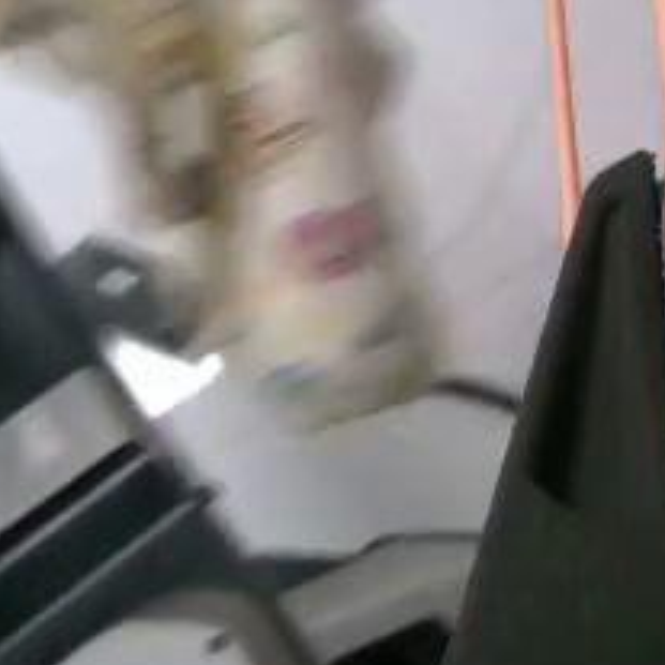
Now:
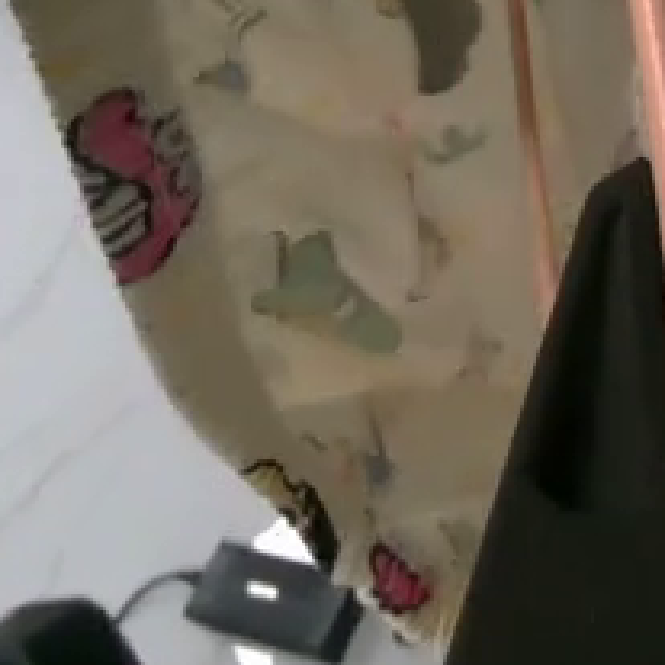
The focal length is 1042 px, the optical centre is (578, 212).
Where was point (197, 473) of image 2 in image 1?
[69, 180]
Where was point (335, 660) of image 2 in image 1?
[178, 349]
